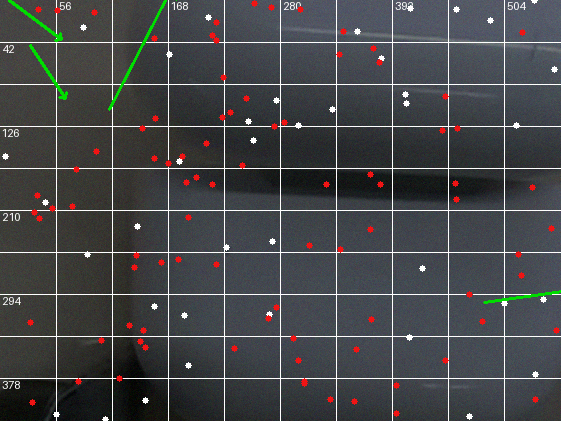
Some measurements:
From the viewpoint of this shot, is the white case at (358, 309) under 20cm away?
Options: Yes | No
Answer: Yes
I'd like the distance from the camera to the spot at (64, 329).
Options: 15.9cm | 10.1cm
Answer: 10.1cm
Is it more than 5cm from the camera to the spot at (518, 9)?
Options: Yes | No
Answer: Yes
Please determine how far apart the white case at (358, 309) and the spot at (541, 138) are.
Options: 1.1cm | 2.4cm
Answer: 2.4cm
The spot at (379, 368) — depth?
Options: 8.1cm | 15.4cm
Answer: 8.1cm
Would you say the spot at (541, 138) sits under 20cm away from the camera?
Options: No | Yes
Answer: Yes
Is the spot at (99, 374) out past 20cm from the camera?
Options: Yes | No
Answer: No
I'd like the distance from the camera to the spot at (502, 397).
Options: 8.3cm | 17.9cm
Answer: 8.3cm
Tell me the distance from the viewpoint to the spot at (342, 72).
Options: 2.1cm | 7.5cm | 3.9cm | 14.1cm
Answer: 7.5cm
